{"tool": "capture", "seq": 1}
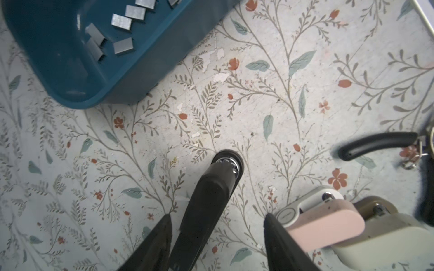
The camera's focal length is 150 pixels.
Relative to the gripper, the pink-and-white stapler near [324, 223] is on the right.
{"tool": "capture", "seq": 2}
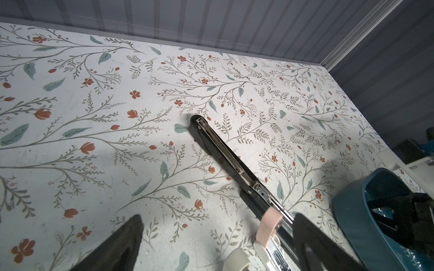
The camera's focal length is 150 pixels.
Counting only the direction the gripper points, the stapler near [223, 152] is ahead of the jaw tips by 0.142 m.
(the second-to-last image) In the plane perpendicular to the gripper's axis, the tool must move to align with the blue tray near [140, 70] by 0.065 m left and 0.075 m up.
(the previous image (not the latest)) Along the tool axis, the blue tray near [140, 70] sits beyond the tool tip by 0.083 m.
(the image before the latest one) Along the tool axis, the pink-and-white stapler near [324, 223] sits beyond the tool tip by 0.019 m.
